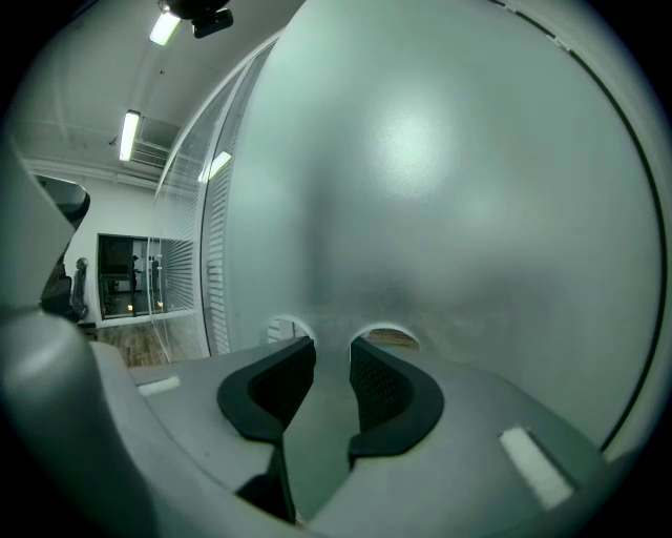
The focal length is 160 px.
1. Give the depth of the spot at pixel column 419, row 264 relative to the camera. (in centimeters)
18.1 centimeters
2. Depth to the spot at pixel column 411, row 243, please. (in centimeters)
18.6 centimeters
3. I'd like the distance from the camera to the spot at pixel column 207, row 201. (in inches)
18.3 inches
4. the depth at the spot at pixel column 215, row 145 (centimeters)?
48.2 centimeters
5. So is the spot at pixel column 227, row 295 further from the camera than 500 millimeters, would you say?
no
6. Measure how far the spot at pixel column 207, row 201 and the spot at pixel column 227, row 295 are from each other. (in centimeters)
36.5 centimeters
